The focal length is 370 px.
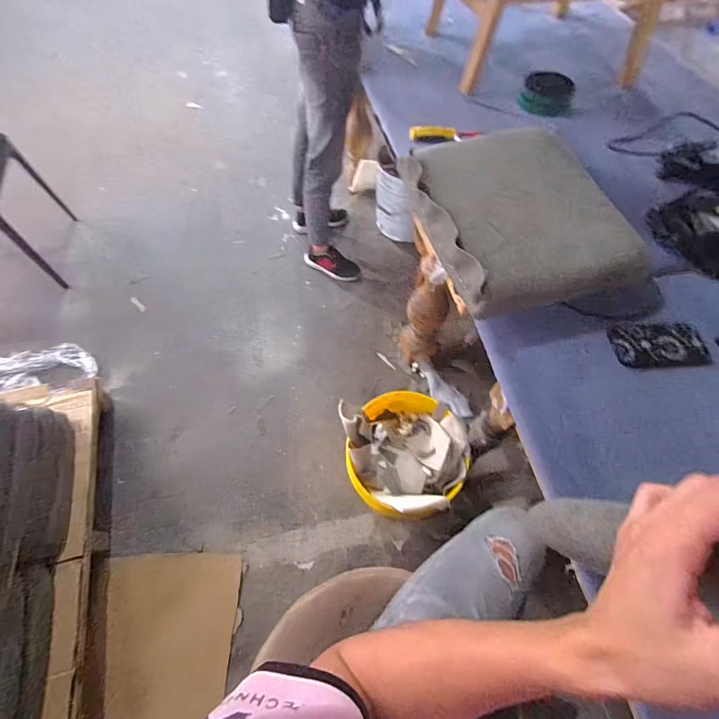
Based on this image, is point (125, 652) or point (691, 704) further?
point (125, 652)

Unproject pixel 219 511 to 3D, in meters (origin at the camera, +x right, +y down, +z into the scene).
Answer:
(-0.469, 0.508, 1.249)

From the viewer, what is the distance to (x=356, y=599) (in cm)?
65.8

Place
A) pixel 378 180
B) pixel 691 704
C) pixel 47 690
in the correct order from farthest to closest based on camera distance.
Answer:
pixel 378 180 > pixel 47 690 > pixel 691 704

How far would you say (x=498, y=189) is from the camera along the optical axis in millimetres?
741

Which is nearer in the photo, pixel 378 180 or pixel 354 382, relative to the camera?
pixel 354 382

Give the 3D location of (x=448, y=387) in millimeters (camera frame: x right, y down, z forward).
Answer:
(339, 108, 1429)

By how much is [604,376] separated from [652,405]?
0.282ft

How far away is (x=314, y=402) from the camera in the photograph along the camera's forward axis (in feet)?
4.541

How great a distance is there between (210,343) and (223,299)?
9.44 inches

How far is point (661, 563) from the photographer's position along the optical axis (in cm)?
20.7

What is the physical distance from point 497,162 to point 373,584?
33.80 inches

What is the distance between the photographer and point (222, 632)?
44.12 inches

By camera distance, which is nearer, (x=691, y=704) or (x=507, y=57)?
(x=691, y=704)

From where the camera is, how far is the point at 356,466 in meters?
0.975

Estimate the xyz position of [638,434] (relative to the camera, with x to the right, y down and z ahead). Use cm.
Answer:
(45.5, 12.2, 60.8)

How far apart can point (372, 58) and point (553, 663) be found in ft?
4.703

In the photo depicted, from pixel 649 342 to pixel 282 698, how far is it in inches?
29.50

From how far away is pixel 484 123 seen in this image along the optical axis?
1034mm

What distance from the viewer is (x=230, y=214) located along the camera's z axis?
1.886 metres

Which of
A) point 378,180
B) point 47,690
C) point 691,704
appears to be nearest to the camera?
point 691,704

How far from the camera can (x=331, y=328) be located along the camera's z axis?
1.508 meters

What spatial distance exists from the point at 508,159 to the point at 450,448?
2.233 feet
